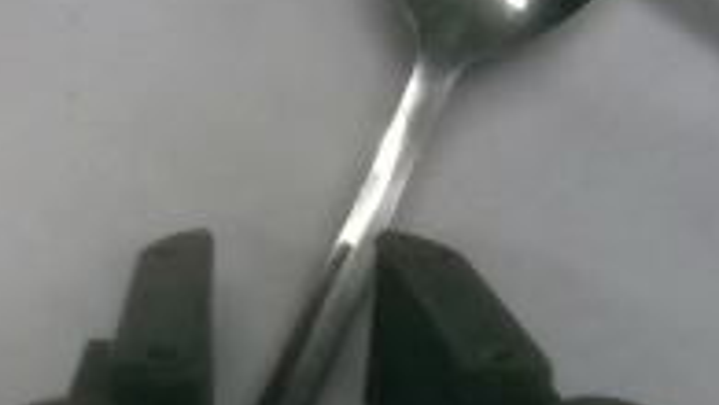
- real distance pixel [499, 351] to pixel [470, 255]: 1.8 inches.
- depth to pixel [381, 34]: 4.8 inches.
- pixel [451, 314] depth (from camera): 3.1 inches.
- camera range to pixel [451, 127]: 4.8 inches.
